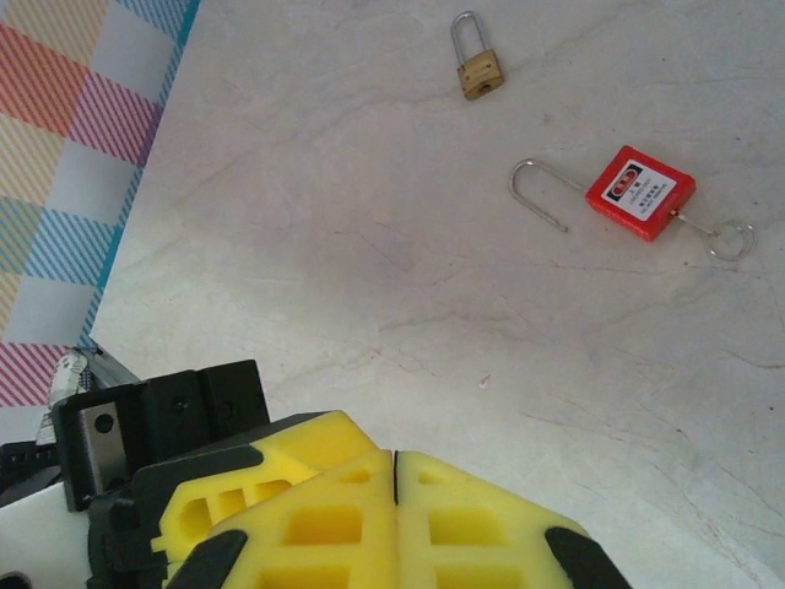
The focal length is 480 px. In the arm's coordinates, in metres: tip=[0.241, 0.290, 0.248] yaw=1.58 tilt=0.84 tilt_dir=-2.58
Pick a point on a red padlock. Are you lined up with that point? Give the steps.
Red padlock: pixel (639, 193)
Going straight down, the gripper lands at: (593, 428)
Error right in the picture: about 0.043 m
Error up in the picture: about 0.132 m
Picture right, in the arm's axes = (cos(yaw), sin(yaw)) = (cos(1.58), sin(1.58)) = (-0.009, 1.000)
Picture up, in the arm's axes = (-sin(yaw), cos(yaw)) = (-1.000, -0.009)
Move = error right * picture right + error up * picture up = 0.043 * (-0.009, 1.000) + 0.132 * (-1.000, -0.009) = (-0.132, 0.042) m
Target = tip + move = (0.241, 0.290) + (-0.132, 0.042) = (0.109, 0.332) m
Length of the move = sqrt((-0.132)^2 + 0.042^2) = 0.139 m
Lined up (within 0.02 m)? 0.139 >= 0.02, so no
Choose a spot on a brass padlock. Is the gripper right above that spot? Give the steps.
Brass padlock: pixel (478, 74)
Going straight down, the gripper lands at: (593, 428)
Error right in the picture: about -0.050 m
Error up in the picture: about 0.252 m
Picture right, in the arm's axes = (cos(yaw), sin(yaw)) = (cos(1.58), sin(1.58)) = (-0.009, 1.000)
Picture up, in the arm's axes = (-sin(yaw), cos(yaw)) = (-1.000, -0.009)
Move = error right * picture right + error up * picture up = -0.050 * (-0.009, 1.000) + 0.252 * (-1.000, -0.009) = (-0.252, -0.052) m
Target = tip + move = (0.241, 0.290) + (-0.252, -0.052) = (-0.011, 0.238) m
Length of the move = sqrt((-0.252)^2 + (-0.052)^2) = 0.257 m
Lined up (within 0.02 m)? 0.257 >= 0.02, so no
